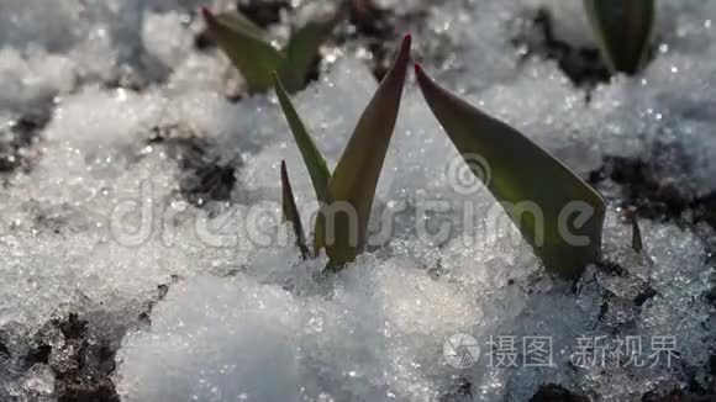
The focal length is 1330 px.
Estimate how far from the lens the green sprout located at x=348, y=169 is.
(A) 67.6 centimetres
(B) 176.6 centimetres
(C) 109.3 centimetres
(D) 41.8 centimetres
D

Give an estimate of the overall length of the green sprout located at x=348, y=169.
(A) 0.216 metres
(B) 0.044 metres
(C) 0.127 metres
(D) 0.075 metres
D

